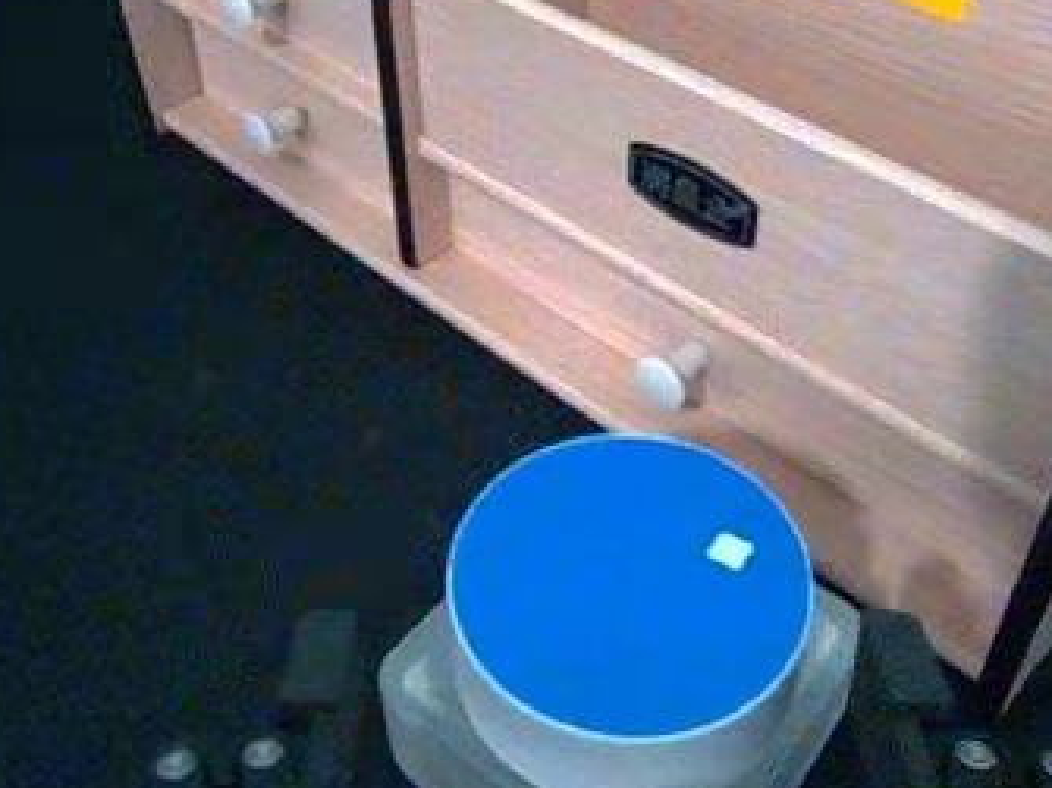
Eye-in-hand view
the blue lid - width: 52 mm
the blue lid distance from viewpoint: 178 mm
